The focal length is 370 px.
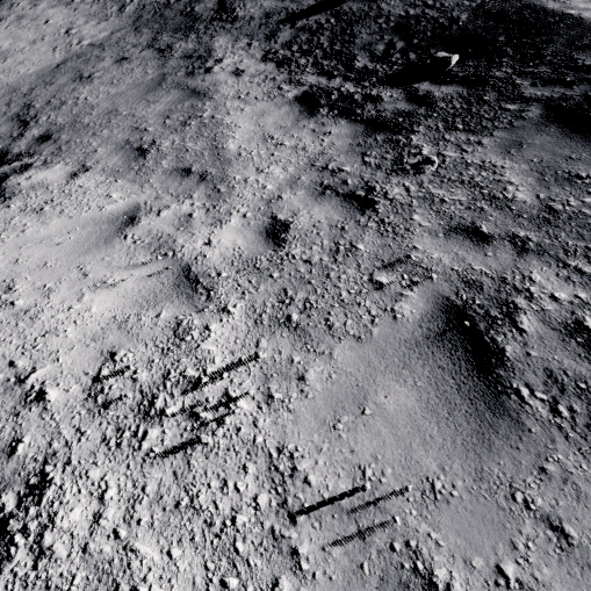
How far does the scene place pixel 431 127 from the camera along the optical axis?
5475 millimetres

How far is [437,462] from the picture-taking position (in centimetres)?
205

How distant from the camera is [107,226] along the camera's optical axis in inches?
179

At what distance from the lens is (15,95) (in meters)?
9.61

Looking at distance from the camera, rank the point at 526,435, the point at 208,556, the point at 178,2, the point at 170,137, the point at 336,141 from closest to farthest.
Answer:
the point at 208,556 < the point at 526,435 < the point at 336,141 < the point at 170,137 < the point at 178,2

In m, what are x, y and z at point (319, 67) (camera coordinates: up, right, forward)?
(4.84, 0.53, 8.07)

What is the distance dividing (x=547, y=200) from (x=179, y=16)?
501 inches

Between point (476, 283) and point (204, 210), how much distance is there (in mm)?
3285

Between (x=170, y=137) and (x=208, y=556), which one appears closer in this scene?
(x=208, y=556)

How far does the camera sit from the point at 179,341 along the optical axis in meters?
2.98

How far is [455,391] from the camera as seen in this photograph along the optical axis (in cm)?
236

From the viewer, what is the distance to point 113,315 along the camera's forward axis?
323cm

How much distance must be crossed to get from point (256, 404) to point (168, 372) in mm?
725

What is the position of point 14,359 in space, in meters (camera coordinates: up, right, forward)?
(-0.49, -2.14, 2.87)

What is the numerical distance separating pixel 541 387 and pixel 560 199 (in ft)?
7.68

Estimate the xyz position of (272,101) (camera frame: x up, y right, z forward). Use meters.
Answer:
(3.57, -0.42, 6.98)

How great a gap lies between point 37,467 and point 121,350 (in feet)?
3.09

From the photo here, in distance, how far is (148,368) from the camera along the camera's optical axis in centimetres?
278

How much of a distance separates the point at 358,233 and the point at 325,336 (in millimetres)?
1428

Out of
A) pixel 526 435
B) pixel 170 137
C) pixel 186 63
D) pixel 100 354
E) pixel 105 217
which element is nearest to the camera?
pixel 526 435

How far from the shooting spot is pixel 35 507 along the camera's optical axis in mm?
2040

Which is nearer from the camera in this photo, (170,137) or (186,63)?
(170,137)

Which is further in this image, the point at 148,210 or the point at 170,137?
the point at 170,137
